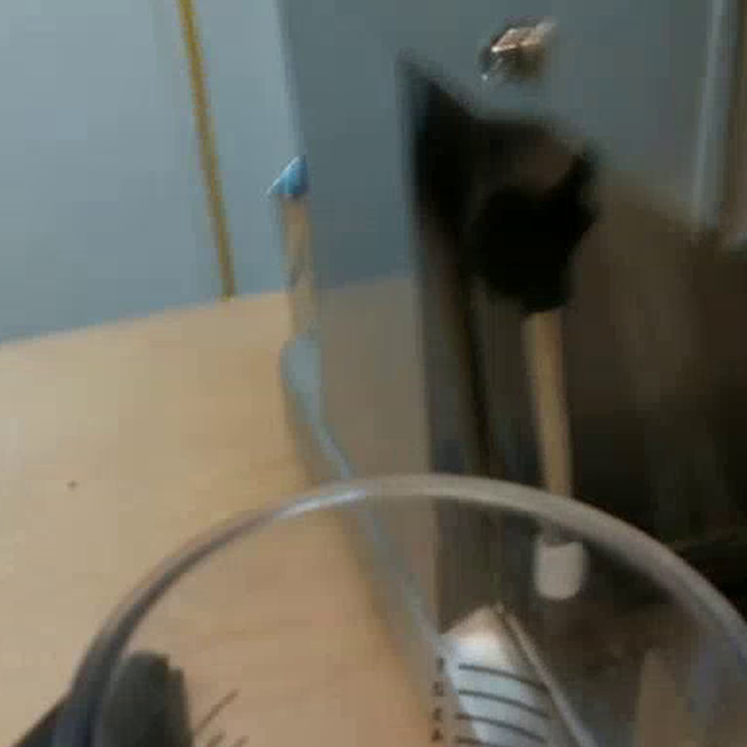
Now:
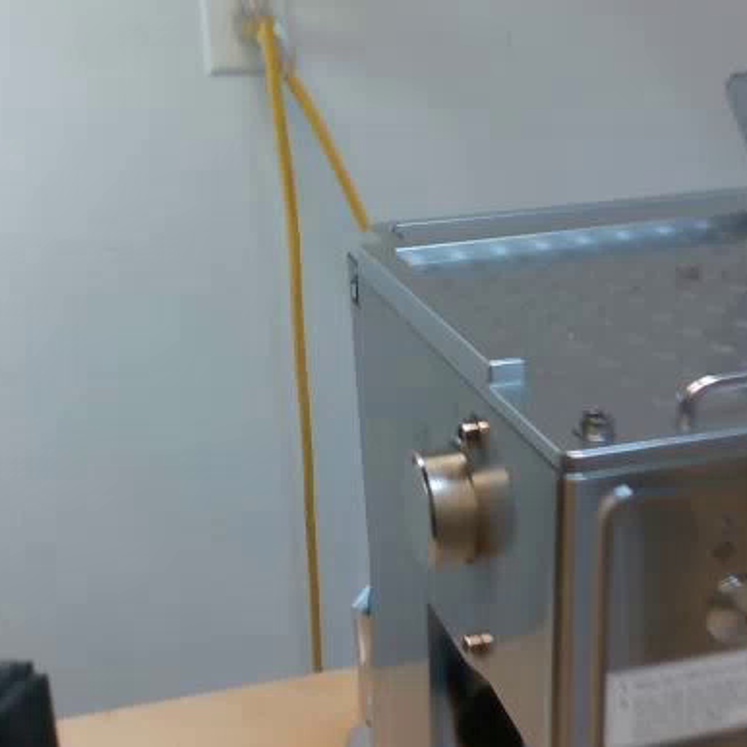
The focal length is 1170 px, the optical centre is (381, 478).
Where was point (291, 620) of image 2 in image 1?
[200, 276]
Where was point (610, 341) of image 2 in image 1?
out of view
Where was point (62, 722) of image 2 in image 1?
out of view
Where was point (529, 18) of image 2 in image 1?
out of view
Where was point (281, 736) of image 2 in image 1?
[195, 371]
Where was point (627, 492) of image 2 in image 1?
out of view
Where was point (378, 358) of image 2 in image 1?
out of view
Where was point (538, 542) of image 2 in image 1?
out of view
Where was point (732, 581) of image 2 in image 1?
out of view
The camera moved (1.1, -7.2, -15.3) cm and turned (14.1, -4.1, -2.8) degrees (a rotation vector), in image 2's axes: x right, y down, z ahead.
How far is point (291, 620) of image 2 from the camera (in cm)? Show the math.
Match in image 1: (200, 276)
Lens distortion: small
With the camera's turn undone = (200, 276) rotated by (-14.1, 4.1, 2.8) degrees = (290, 560)
Parallax in y = 560 - 620 = -60 px
Pixels from centre = 560 - 478 = 82 px
Depth = (focal length · move down - pixels from centre · move ahead) / parallax = (1170 · (-7.2) - 82 · (-15.3)) / (-60) = (-8424 - (-1254.6)) / (-60) = -7169.4 / (-60) = 119.5 cm
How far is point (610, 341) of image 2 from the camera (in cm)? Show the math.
Match in image 1: out of view, so can't triangulate
Depth by eye ≈ 34.3 cm
